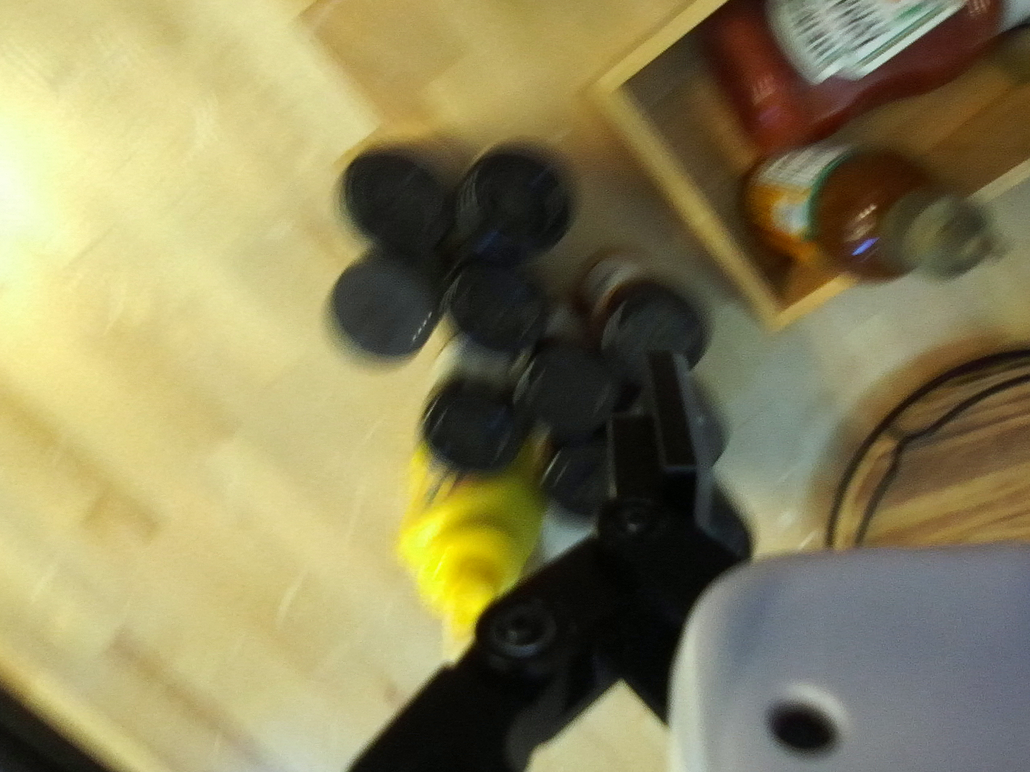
Which direction, right or left, would you tug the ketchup bottle at pixel (820,53) to get it farther from the middle of the image? right
If this photo were rotated 90 degrees counterclockwise, would the unclamped amber bottle at pixel (849,207) end up nearer the bottom or top? top
If an object at the centre and the ketchup bottle at pixel (820,53) were listed from right to left, would the ketchup bottle at pixel (820,53) be listed after or before the centre object? before
Reading the photo row by row from the bottom, which of the unclamped amber bottle at pixel (849,207) or the ketchup bottle at pixel (820,53) would you reach first? the unclamped amber bottle
